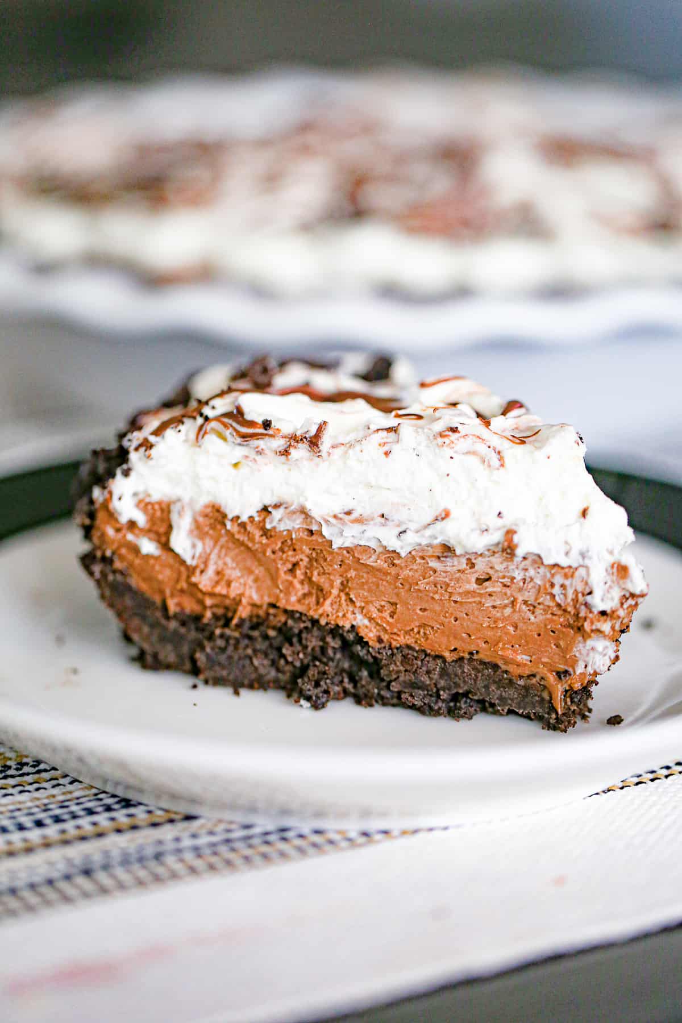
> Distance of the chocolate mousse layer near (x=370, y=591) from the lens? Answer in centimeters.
about 31.9 cm
